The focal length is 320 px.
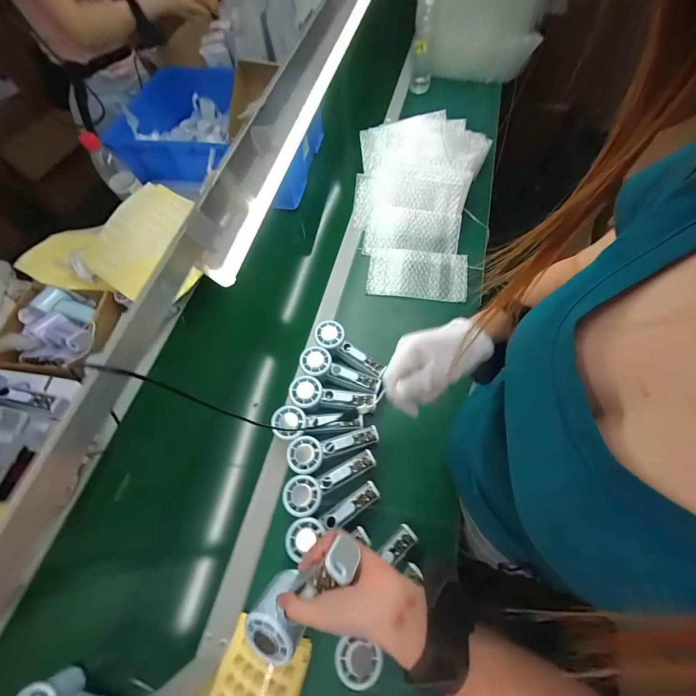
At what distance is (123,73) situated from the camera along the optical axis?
35.24 inches

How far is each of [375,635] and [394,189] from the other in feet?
2.538

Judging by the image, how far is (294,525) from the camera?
46.3cm

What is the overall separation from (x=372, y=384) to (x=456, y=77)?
107.7 centimetres

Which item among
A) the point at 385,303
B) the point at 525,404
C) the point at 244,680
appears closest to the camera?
the point at 525,404

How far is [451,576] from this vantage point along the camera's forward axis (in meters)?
0.238

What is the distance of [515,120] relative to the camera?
3.543 ft

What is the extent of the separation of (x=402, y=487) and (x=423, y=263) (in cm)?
47.3

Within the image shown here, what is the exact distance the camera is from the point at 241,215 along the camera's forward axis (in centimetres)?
30.1

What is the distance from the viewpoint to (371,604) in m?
0.261

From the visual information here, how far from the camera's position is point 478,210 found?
841 mm

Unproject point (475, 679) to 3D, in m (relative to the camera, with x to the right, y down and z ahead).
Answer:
(0.096, 0.249, 0.237)

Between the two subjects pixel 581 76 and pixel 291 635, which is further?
pixel 581 76

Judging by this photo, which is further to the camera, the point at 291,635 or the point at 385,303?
the point at 385,303

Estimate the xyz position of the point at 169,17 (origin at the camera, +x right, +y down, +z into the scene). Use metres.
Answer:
(-0.544, -1.008, 0.961)

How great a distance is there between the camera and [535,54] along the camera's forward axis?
0.943 metres

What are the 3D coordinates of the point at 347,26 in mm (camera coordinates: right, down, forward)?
(-1, -425, 416)

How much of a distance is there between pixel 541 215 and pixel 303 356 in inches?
43.15

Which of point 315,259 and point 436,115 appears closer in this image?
point 436,115

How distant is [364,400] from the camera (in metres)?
0.568

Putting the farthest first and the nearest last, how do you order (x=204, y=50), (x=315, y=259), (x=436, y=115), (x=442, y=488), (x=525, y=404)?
1. (x=315, y=259)
2. (x=204, y=50)
3. (x=436, y=115)
4. (x=442, y=488)
5. (x=525, y=404)

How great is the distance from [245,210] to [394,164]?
57.0 cm

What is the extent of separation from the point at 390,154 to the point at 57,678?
42.72 inches
